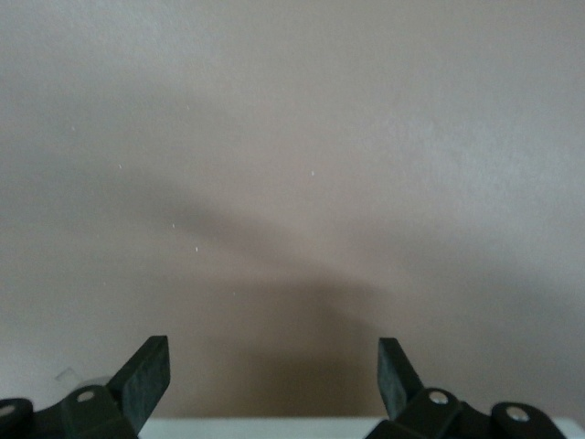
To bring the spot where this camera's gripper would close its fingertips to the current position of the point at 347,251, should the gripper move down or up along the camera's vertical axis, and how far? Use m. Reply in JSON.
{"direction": "up", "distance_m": 0.040}

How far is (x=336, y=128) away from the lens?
259 millimetres

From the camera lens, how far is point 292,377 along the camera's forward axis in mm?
313

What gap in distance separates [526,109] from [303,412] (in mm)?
310

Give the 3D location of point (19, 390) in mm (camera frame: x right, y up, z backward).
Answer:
(-249, -150, -318)

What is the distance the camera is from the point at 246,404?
1.051ft

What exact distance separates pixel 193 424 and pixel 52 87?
30.5 cm

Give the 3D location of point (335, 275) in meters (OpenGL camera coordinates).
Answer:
(0.033, -0.042, -0.288)

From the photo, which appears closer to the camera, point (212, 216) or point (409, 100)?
point (409, 100)

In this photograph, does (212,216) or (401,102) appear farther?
(212,216)

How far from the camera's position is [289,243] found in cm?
28.1

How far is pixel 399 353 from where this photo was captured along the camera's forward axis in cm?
13.5

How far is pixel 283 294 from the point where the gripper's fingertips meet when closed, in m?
0.128

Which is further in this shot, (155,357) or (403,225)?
(403,225)

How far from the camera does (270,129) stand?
0.259 m

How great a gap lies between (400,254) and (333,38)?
168 millimetres

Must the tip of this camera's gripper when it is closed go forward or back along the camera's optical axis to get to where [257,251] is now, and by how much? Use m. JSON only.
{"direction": "forward", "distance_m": 0.119}

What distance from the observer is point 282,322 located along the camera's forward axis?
0.981ft

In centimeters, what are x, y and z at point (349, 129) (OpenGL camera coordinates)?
(4.0, 6.9, -25.9)

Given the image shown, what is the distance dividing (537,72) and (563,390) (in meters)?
0.272

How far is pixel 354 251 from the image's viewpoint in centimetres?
28.3

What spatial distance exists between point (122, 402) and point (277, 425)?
0.252m

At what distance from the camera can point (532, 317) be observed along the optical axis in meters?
0.296

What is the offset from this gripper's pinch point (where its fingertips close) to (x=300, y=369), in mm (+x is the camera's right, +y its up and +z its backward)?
(15, -67, -146)

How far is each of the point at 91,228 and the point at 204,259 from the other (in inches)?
3.62
